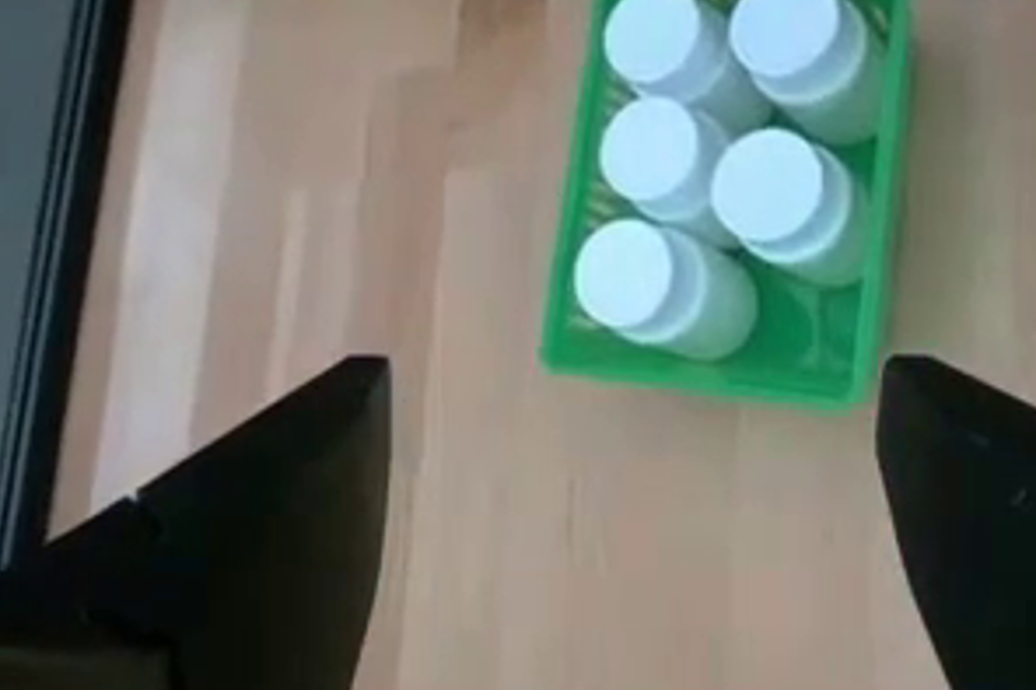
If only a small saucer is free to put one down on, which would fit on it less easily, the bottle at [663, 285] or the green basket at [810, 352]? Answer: The green basket.
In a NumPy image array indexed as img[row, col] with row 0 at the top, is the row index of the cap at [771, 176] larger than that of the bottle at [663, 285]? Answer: No.
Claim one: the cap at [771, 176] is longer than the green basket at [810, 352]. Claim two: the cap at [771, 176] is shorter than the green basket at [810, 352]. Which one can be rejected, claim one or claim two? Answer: Claim one.
